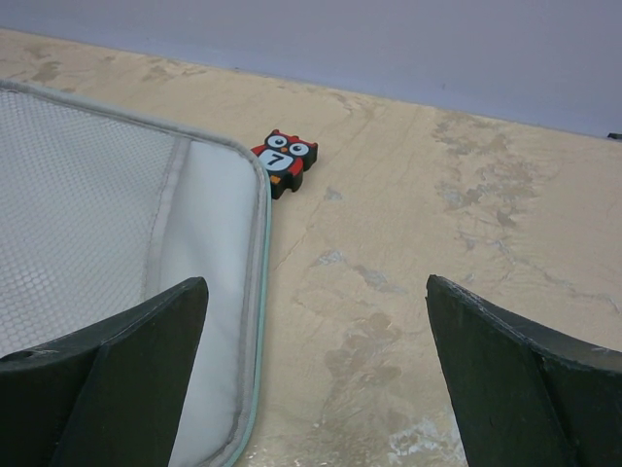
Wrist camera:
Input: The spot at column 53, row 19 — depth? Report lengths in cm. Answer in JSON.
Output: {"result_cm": 50.7}
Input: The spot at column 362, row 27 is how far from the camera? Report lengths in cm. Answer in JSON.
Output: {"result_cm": 43.5}
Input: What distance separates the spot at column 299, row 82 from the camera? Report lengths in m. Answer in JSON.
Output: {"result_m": 0.461}
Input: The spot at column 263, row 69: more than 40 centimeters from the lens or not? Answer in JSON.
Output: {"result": true}
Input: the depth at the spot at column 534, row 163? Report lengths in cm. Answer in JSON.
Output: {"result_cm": 39.1}
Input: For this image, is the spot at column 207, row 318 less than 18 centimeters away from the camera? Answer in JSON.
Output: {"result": false}
